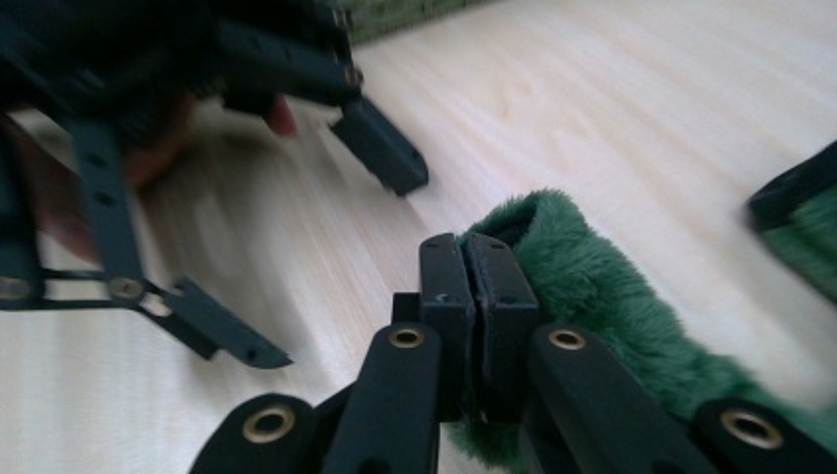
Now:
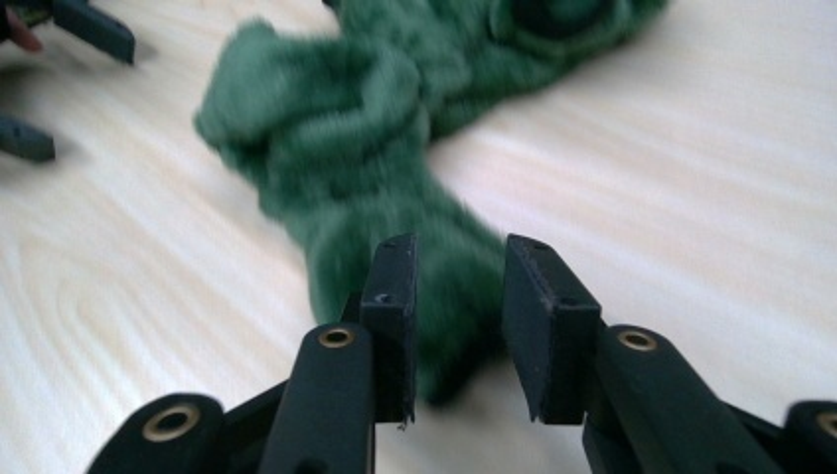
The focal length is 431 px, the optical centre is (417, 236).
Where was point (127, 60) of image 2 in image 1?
[397, 191]
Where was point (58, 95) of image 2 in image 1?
[293, 210]
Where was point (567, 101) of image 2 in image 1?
out of view
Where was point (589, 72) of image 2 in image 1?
out of view
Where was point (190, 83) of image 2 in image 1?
hidden
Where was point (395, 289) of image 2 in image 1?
on the gripper
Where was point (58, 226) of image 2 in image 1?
out of view
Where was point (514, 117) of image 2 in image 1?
out of view
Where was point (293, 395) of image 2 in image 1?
on the gripper
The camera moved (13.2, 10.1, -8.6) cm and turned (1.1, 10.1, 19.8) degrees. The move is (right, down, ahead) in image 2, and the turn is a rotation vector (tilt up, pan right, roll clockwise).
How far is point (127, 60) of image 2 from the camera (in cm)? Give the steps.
In image 1: (397, 191)
Lens distortion: small
With the camera's turn undone = (397, 191) rotated by (-1.1, -10.1, -19.8) degrees = (308, 221)
Shift in x = 308 − 127 = 181 px
Pixels from centre = 308 − 417 = -109 px
Depth = (focal length × move right − pixels from centre × move ahead) / shift = (431 × 13.2 − (-109) × (-8.6)) / 181 = (5689.2 − 937.4) / 181 = 4751.8 / 181 = 26.3 cm
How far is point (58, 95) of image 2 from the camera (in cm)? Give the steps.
In image 1: (293, 210)
Lens distortion: small
With the camera's turn undone = (293, 210) rotated by (-1.1, -10.1, -19.8) degrees = (207, 277)
Shift in y = 277 − 95 = 182 px
Pixels from centre = 277 − 236 = 41 px
Depth = (focal length × move down − pixels from centre × move ahead) / shift = (431 × 10.1 − 41 × (-8.6)) / 182 = (4353.1 − (-352.6)) / 182 = 4705.7 / 182 = 25.9 cm
